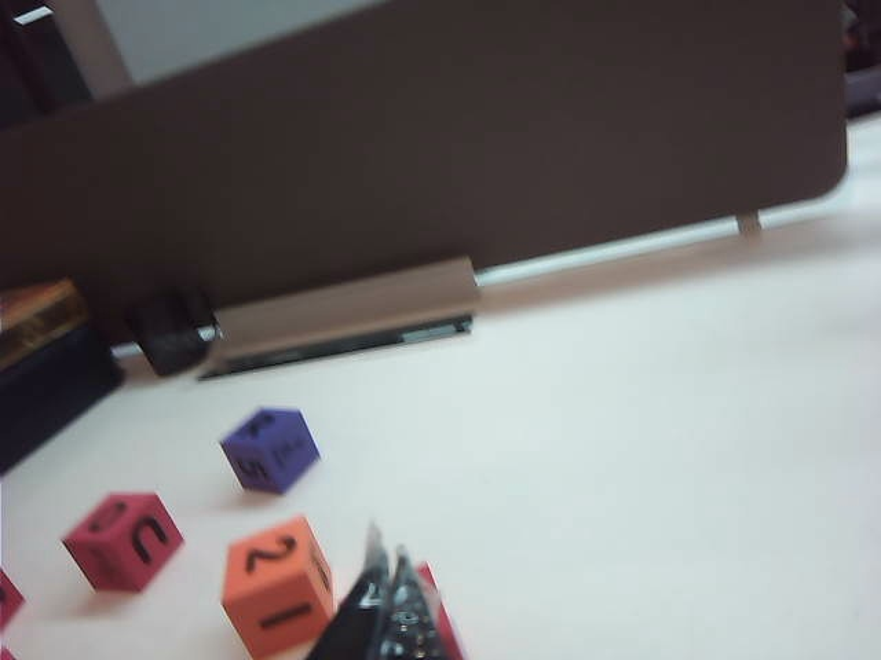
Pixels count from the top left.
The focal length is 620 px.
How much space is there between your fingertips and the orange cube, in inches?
Around 11.8in.
